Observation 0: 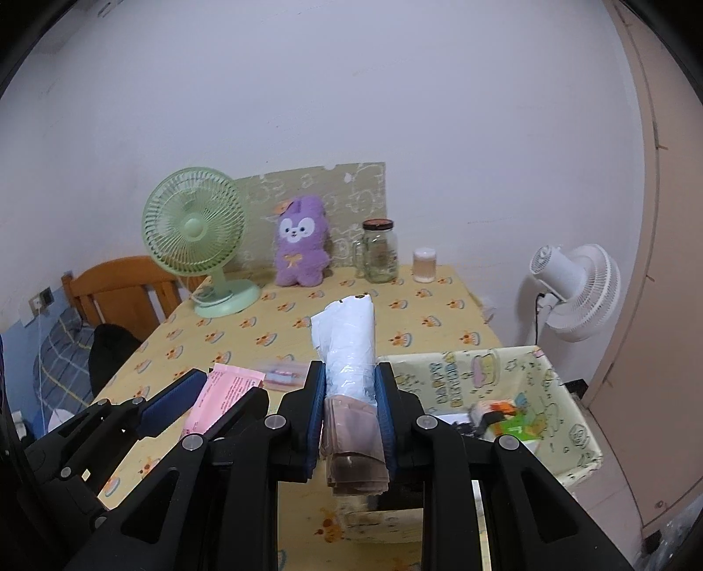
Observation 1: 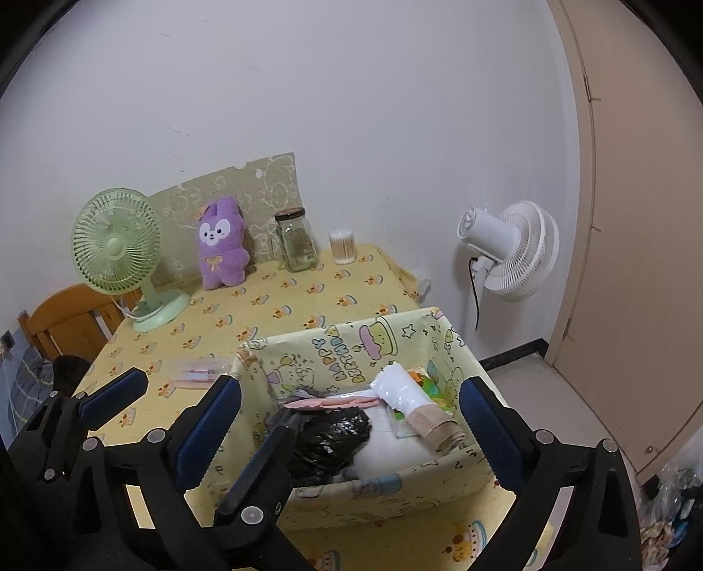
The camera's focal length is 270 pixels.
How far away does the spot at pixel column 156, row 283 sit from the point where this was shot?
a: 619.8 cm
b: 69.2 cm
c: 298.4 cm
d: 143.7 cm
b
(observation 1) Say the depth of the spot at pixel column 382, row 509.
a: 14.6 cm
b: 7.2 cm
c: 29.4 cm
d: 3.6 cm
a
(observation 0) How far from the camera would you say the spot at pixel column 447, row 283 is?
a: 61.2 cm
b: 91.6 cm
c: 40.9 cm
a
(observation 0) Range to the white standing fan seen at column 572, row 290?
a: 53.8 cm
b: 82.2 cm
a
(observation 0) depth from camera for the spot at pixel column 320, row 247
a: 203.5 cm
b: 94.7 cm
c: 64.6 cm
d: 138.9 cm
c
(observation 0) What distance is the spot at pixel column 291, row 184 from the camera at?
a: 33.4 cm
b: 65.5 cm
b
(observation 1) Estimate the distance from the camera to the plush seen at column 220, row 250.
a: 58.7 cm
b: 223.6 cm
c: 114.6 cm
a
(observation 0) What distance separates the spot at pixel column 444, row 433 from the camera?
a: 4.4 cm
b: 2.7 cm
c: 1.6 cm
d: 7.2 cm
d
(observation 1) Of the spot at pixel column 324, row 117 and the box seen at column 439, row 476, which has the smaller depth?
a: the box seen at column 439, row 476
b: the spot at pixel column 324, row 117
a
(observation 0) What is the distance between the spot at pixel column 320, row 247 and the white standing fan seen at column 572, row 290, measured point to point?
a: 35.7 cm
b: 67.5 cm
b
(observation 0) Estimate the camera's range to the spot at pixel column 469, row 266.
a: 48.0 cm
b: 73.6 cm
b
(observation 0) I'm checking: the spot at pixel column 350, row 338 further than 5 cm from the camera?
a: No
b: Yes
b
